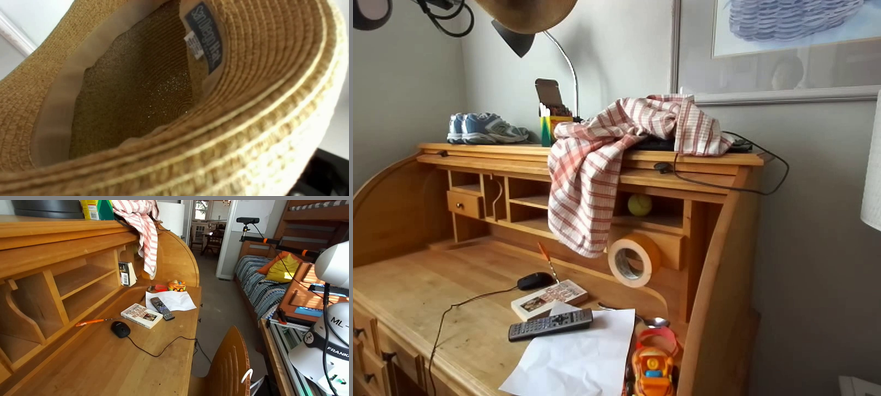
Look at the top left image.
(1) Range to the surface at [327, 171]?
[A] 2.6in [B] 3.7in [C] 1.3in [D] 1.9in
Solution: B
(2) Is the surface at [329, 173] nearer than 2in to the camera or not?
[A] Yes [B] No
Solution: B
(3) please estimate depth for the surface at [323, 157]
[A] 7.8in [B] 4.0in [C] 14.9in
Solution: B
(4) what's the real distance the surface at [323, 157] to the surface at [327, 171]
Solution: 0.4in.
